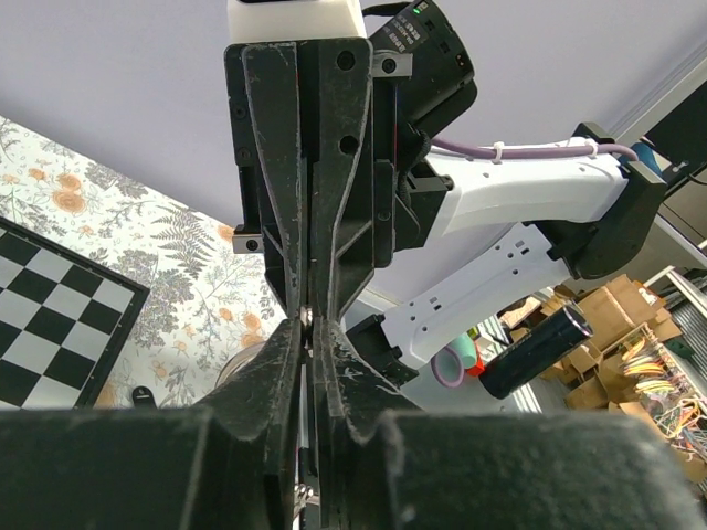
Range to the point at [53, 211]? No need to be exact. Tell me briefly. About 56 centimeters.
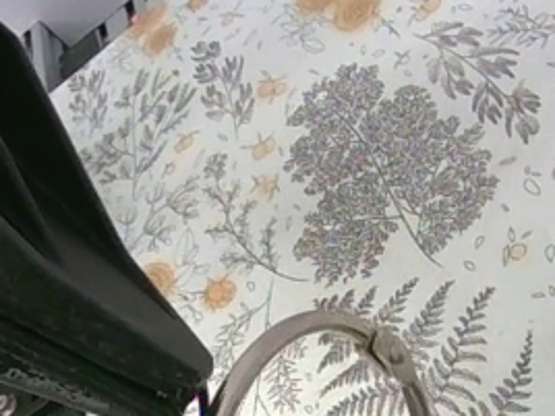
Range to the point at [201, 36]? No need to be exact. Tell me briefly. About 63 centimeters.
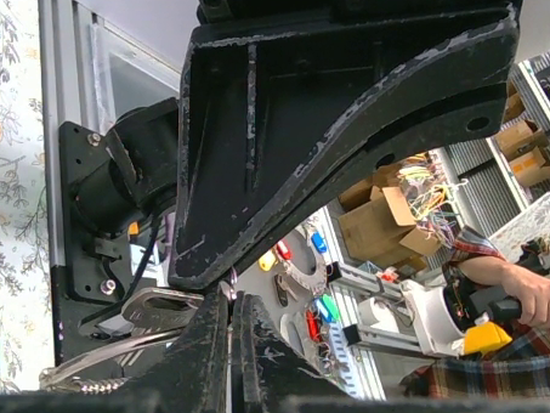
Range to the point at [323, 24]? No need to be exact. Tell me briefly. About 16 centimeters.
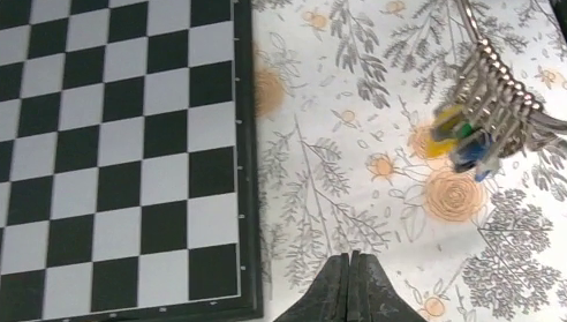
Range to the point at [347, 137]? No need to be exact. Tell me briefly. About 36 centimeters.
